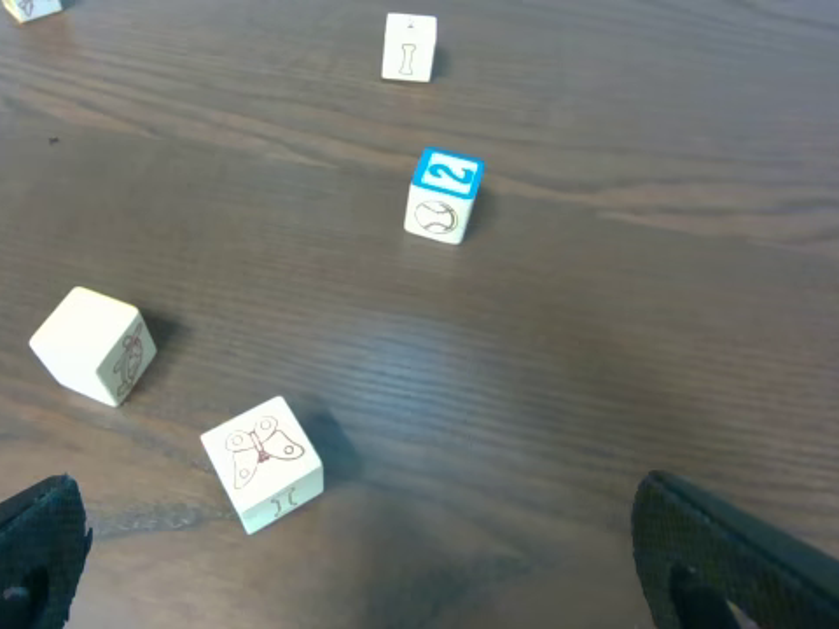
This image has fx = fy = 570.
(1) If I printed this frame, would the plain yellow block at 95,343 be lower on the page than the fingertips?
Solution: no
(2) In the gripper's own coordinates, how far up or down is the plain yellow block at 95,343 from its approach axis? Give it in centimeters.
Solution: down by 2.3
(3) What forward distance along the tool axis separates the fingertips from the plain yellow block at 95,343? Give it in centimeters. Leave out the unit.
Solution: 10.6
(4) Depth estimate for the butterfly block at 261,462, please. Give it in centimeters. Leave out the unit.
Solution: 18.1
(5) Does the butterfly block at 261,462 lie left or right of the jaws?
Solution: left
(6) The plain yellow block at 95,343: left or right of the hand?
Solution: left
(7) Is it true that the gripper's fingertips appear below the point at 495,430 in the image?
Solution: yes
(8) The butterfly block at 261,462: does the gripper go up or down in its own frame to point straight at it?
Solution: down
